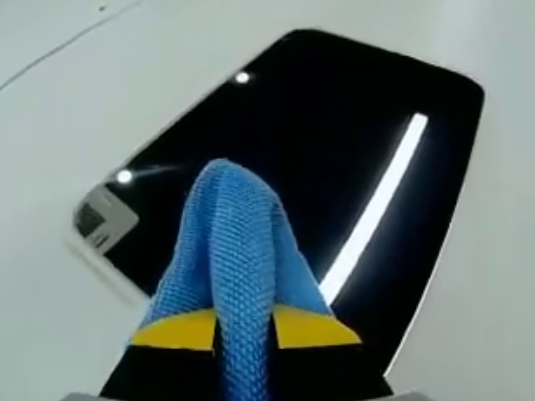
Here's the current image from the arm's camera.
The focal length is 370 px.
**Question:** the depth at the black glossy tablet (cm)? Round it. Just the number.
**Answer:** 18

